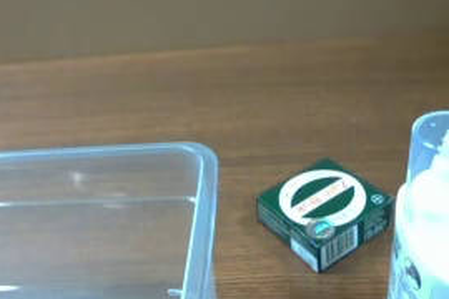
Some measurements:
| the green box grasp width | 2.6 in |
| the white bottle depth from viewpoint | 8.4 in |
